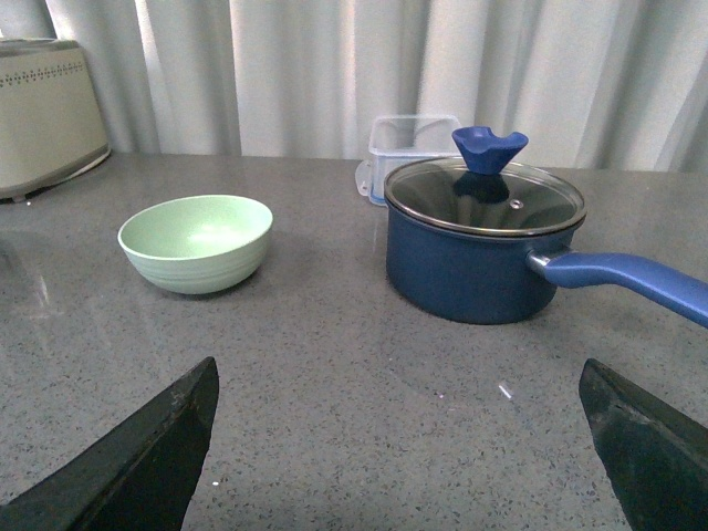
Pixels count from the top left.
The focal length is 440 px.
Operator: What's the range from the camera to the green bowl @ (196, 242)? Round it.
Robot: 46 centimetres
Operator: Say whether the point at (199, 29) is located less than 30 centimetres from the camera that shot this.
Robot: nope
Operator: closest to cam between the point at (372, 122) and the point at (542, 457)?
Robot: the point at (542, 457)
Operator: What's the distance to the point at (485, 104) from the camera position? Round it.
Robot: 72 centimetres
